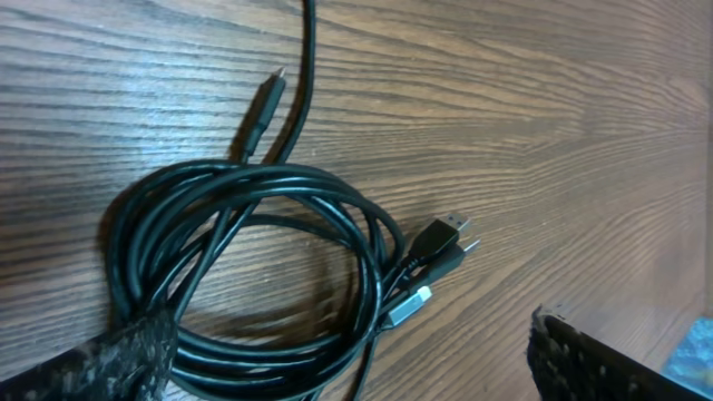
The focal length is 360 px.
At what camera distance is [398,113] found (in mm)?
203

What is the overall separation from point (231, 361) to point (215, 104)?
0.330ft

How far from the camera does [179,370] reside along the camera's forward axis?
12.8 cm

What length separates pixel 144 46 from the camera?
0.13 meters

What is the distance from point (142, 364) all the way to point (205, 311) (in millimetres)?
66

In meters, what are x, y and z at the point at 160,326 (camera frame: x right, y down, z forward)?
(-0.048, 0.031, 0.087)

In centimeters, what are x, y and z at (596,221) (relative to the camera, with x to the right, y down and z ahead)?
(25.0, 2.1, 37.5)

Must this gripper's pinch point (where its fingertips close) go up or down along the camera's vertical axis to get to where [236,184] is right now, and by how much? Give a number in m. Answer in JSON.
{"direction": "up", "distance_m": 0.040}

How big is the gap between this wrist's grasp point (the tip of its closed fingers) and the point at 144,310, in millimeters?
72

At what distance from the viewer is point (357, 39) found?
0.18 meters

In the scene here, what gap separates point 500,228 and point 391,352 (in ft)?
0.41

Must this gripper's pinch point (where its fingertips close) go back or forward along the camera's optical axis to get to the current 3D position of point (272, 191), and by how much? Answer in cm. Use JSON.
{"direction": "forward", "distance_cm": 3.7}

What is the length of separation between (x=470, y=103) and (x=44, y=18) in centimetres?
21.6

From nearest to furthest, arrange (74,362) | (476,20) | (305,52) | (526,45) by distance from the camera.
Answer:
(74,362)
(305,52)
(476,20)
(526,45)

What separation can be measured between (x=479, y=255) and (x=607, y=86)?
10.60 inches

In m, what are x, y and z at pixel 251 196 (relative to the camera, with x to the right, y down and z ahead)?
(-0.038, -0.002, 0.130)

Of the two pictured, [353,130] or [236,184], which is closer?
[236,184]

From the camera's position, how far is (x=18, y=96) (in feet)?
0.36

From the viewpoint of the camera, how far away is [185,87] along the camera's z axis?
13.7 centimetres

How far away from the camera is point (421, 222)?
0.22 metres

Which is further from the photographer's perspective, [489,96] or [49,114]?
[489,96]

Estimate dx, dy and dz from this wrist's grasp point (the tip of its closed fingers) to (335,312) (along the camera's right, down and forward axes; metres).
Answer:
(-0.010, 0.023, 0.089)

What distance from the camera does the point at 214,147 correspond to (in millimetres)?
144

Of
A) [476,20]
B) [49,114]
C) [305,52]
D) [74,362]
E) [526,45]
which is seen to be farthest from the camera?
[526,45]

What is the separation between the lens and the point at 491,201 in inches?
10.27

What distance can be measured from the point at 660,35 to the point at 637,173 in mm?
195

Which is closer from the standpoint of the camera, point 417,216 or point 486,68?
point 417,216
